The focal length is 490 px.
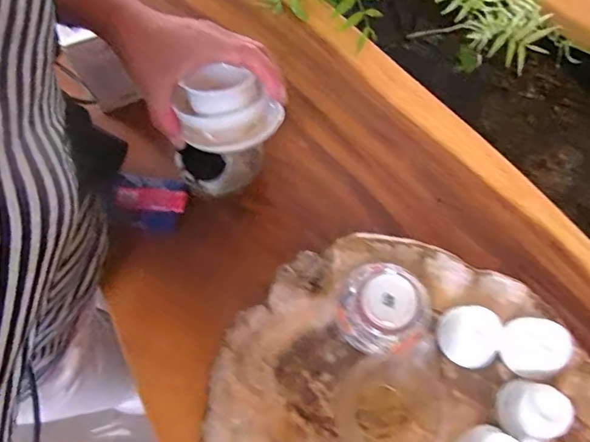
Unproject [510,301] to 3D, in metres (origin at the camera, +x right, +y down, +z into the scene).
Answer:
(0.200, 0.075, 0.454)

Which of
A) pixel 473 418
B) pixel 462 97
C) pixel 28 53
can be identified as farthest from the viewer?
pixel 462 97

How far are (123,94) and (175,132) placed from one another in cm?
26.6

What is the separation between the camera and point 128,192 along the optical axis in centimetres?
54.2

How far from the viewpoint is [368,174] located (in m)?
0.576

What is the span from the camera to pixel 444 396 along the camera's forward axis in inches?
16.66

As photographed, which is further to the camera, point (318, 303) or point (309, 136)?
point (309, 136)

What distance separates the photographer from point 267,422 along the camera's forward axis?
42.0 cm

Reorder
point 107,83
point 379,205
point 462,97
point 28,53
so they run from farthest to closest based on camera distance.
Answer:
1. point 462,97
2. point 107,83
3. point 379,205
4. point 28,53

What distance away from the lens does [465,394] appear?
0.426m

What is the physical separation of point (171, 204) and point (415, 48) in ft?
1.569

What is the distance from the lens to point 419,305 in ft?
1.363

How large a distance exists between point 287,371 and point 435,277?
166 millimetres

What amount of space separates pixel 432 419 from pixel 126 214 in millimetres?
375

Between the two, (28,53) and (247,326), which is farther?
(247,326)

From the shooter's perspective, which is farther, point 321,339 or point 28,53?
point 321,339

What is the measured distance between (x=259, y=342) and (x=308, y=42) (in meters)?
0.421

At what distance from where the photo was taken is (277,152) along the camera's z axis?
591 mm

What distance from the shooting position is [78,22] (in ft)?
1.314

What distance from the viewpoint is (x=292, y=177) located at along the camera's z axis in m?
0.574

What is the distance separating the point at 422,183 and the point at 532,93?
32.8cm

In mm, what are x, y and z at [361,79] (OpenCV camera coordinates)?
(86, -184, 633)

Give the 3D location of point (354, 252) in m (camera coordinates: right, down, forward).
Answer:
(0.058, 0.031, 0.479)
